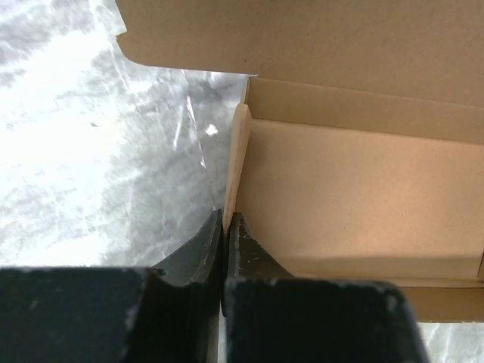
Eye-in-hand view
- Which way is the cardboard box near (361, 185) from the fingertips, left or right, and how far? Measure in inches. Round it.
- 3 inches to the right
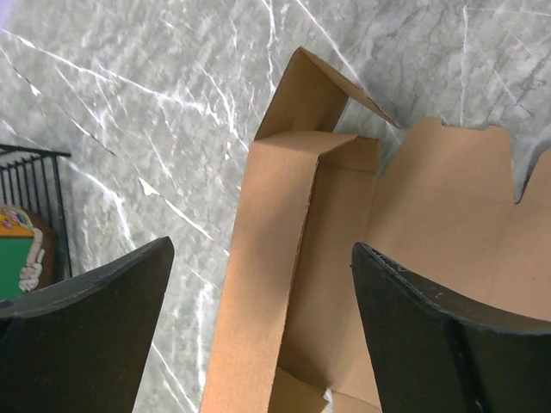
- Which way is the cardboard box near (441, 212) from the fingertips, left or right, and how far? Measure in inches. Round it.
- 5 inches to the right
